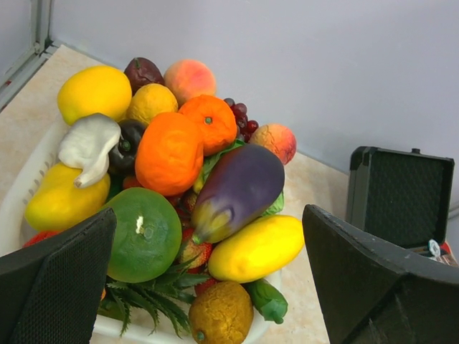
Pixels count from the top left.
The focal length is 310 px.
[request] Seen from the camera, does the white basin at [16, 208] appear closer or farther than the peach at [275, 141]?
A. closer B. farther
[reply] A. closer
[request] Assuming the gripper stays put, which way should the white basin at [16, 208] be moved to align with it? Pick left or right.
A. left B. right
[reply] B. right
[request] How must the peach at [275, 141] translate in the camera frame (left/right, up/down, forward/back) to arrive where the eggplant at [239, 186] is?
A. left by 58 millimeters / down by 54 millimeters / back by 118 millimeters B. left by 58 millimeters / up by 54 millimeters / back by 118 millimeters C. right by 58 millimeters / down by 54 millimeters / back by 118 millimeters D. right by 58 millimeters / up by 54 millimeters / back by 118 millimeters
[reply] A. left by 58 millimeters / down by 54 millimeters / back by 118 millimeters
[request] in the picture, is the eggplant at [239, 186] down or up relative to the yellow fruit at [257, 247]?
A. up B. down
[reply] A. up
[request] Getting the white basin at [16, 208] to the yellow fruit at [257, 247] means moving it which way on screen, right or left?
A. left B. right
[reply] B. right
